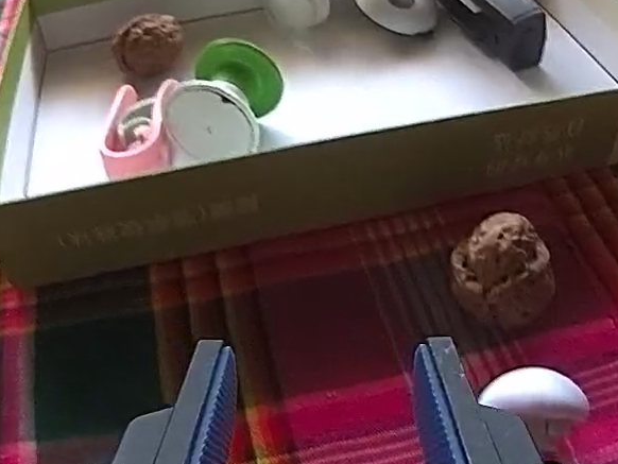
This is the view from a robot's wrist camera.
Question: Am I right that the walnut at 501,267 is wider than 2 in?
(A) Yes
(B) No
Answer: B

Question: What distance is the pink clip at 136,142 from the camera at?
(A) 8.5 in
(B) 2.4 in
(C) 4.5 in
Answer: A

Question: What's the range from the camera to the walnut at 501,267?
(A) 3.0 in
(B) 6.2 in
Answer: B

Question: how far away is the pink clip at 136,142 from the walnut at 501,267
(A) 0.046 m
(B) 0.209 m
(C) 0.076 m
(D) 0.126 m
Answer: D

